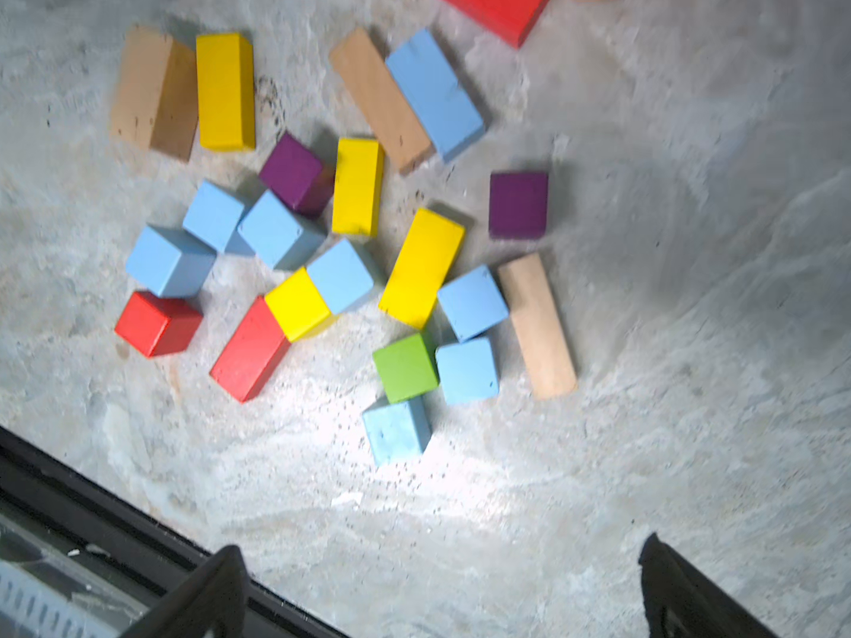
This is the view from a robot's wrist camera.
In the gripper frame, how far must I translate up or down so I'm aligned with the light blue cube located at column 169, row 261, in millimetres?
Up 21 mm
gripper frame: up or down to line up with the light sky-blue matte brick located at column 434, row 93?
Up
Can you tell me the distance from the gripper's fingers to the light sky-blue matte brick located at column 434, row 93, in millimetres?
218 mm
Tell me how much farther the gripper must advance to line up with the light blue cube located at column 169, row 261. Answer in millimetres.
166 mm
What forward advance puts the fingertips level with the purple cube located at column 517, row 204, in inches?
5.9 in
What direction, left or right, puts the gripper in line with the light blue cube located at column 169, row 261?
Left
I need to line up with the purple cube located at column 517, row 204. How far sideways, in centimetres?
Right 4.1 cm
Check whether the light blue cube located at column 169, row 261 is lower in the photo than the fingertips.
No
